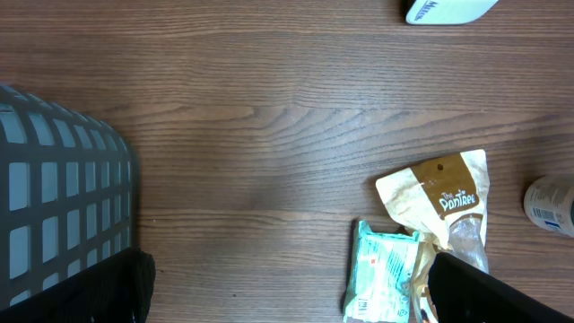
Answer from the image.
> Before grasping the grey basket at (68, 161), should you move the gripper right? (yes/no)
No
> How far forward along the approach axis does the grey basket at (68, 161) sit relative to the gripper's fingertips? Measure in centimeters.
10.6 cm
